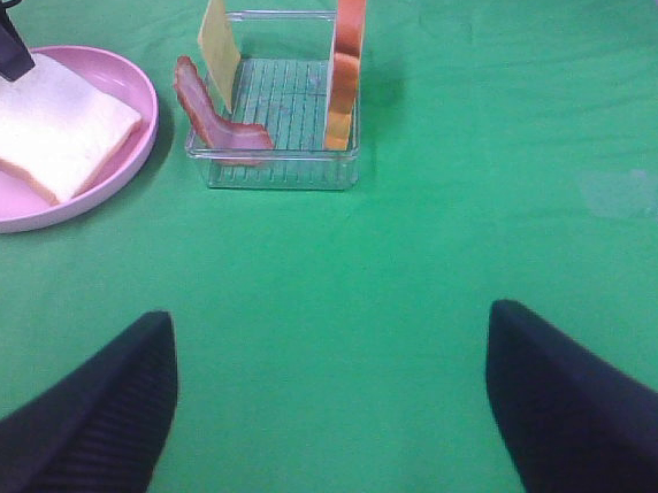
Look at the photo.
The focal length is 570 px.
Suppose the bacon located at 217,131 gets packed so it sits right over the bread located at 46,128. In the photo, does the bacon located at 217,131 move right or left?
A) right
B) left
B
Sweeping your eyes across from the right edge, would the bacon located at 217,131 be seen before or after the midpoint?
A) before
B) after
B
